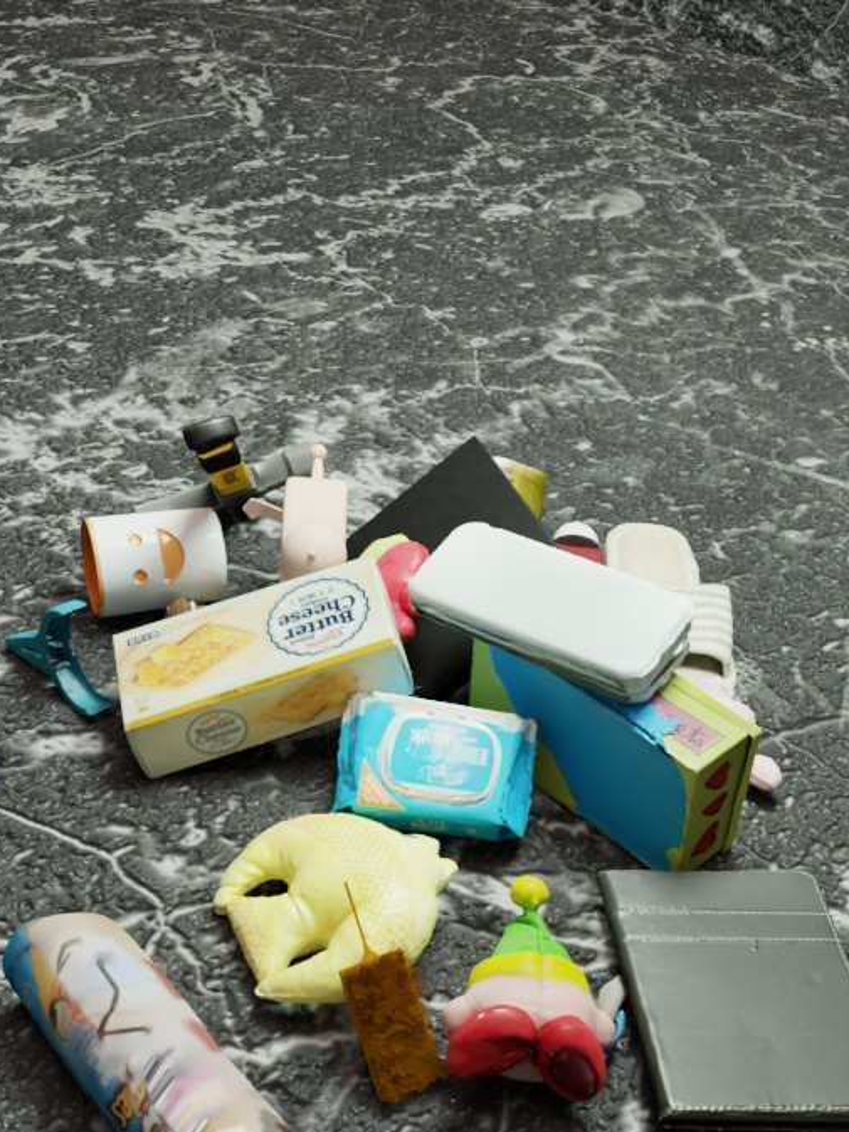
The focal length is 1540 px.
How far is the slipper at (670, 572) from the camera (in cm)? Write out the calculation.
Opposite edges: (610, 530), (733, 692)
Actual span parallel to the image plane ≈ 17.8 cm
Apparent span = √((733 − 610)² + (692 − 530)²) = 203 px
Depth = focal length × actual span ÷ apparent span = 1540 × 17.8 ÷ 203 = 135.0 cm
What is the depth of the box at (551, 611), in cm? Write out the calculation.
Opposite edges: (431, 553), (681, 660)
Actual span parallel to the image plane ≈ 19.7 cm
Apparent span = √((681 − 431)² + (660 − 553)²) = 272 px
Depth = focal length × actual span ÷ apparent span = 1540 × 19.7 ÷ 272 = 111.5 cm
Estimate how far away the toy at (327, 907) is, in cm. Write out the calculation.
Opposite edges: (213, 904), (438, 904)
Actual span parallel to the image plane ≈ 14.9 cm
Apparent span = 438 − 213 = 225 px
Depth = focal length × actual span ÷ apparent span = 1540 × 14.9 ÷ 225 = 102.0 cm
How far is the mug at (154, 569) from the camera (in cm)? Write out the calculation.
Opposite edges: (81, 562), (226, 562)
Actual span parallel to the image plane ≈ 12.1 cm
Apparent span = 226 − 81 = 145 px
Depth = focal length × actual span ÷ apparent span = 1540 × 12.1 ÷ 145 = 128.5 cm
